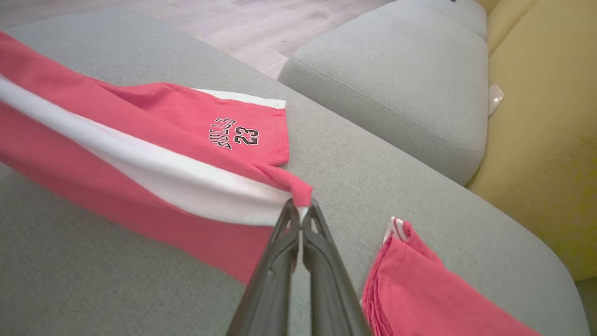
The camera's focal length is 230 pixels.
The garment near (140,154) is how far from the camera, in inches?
roughly 4.3 in
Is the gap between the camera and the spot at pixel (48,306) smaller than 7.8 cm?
no
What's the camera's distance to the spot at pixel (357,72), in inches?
roughly 22.3 in
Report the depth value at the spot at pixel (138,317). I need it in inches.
roughly 7.3 in
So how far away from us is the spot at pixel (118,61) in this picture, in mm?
roughly 354 mm
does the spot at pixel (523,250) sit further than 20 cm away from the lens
yes
